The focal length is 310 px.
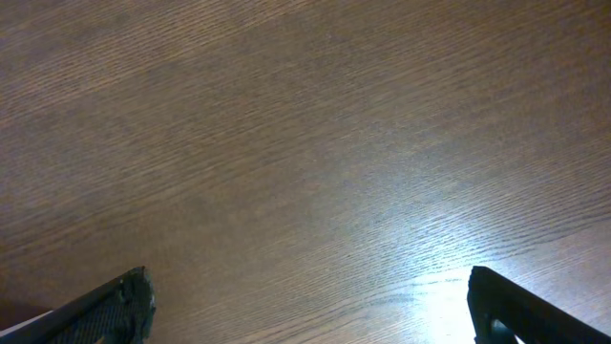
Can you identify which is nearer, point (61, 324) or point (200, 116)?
point (61, 324)

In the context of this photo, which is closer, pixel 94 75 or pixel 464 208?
pixel 94 75

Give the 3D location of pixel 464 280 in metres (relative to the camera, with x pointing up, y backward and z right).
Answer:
(-0.105, -0.294, 0.154)

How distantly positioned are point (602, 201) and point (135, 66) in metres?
0.434

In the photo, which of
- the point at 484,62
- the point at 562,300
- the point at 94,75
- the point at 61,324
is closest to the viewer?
the point at 61,324

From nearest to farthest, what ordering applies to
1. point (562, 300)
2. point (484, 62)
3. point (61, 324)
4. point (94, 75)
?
point (61, 324), point (94, 75), point (484, 62), point (562, 300)

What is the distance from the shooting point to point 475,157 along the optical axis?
0.275 metres

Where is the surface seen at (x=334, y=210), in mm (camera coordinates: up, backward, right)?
(-35, -271, 28)

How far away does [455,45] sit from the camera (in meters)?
0.257

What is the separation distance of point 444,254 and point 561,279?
12.8 centimetres

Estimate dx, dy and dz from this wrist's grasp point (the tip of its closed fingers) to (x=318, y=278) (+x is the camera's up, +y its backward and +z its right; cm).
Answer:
(-6.3, -18.6, 1.4)

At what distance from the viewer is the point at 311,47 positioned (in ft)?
0.815

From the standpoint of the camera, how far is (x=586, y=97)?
0.900 ft

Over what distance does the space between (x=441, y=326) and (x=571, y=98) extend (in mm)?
241

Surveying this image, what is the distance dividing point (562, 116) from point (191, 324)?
0.383 meters

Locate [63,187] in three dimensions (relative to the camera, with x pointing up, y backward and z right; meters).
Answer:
(-0.014, -0.250, -0.195)

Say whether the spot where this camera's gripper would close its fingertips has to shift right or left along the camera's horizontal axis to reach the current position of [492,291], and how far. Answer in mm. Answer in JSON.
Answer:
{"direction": "right", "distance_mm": 48}

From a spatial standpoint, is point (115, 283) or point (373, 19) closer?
point (115, 283)

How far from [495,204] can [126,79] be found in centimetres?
33.4

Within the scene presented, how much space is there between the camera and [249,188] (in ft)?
0.861

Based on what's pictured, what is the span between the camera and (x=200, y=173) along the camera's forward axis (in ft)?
0.843

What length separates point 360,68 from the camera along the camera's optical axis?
0.254m

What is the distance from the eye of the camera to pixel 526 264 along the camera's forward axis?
297mm

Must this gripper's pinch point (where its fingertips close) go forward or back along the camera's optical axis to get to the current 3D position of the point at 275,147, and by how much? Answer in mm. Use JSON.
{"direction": "forward", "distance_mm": 164}

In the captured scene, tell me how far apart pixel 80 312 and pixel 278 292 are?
0.225 metres

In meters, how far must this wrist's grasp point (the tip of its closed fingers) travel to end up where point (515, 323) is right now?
0.054

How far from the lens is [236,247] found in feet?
0.885
